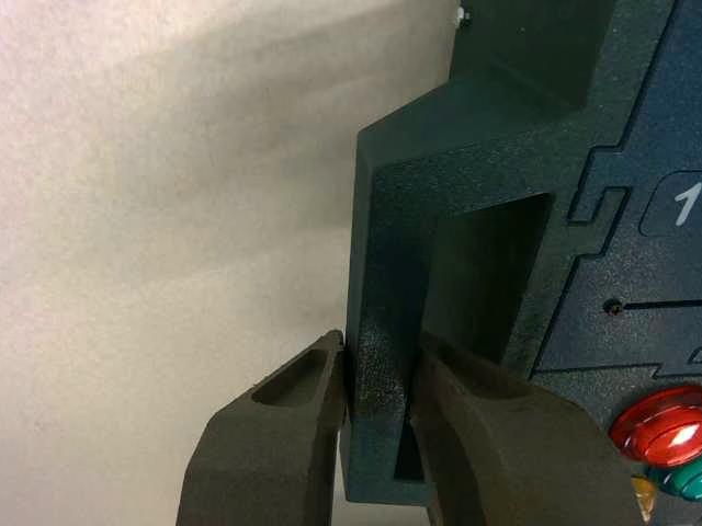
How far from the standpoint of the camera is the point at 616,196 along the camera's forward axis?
3.79 inches

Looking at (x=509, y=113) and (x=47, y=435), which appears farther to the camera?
(x=47, y=435)

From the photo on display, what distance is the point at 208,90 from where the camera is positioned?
0.526 ft

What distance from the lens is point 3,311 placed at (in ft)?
0.660

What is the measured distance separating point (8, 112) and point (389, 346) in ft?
0.490

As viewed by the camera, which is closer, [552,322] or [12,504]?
[552,322]

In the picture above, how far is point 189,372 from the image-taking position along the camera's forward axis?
0.237 metres

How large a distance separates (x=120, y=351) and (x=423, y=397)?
0.166 m

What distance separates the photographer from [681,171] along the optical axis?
94 mm

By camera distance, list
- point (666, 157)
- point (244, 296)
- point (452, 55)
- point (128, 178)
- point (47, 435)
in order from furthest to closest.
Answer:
1. point (47, 435)
2. point (244, 296)
3. point (128, 178)
4. point (452, 55)
5. point (666, 157)

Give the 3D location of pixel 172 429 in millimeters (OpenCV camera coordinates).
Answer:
(-99, 93, 261)

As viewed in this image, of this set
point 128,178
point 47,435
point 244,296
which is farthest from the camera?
point 47,435

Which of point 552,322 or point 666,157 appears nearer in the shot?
point 666,157

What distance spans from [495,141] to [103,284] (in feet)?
0.579

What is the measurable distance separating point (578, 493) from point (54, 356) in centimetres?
22.9

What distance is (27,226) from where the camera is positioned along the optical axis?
0.180 metres

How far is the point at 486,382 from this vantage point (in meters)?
0.097

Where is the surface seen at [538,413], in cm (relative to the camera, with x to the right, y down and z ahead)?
(3.2, 2.6, 8.2)

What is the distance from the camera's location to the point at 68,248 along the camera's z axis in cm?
18.8

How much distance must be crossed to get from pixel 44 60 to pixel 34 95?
1.3 centimetres

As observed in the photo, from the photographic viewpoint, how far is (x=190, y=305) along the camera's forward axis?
0.697 ft

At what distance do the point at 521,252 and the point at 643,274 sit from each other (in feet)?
0.095

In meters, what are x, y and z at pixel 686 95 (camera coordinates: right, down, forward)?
(0.060, -0.030, 0.085)
